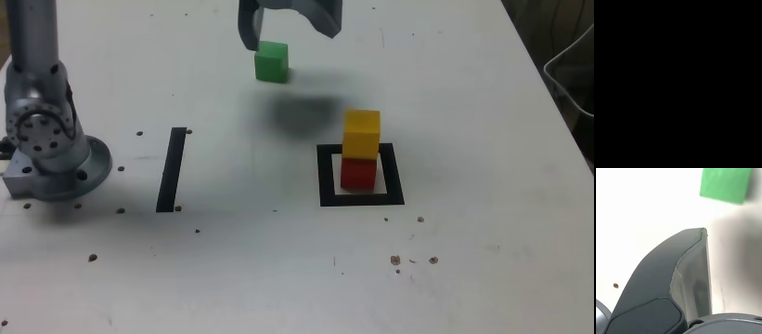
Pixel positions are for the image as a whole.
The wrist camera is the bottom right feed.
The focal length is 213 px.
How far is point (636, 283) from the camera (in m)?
0.084
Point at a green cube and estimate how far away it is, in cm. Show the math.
Location: (726, 176)
Edge pixels: (702, 172), (748, 180)
Size in pixels = √((748 − 702)² + (180 − 172)²) = 47 px
True size ≈ 3.8 cm
Depth = focal length × true size / size in pixels = 213 × 3.8 / 47 = 17.2 cm
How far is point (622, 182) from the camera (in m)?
0.236
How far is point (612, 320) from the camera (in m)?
0.071
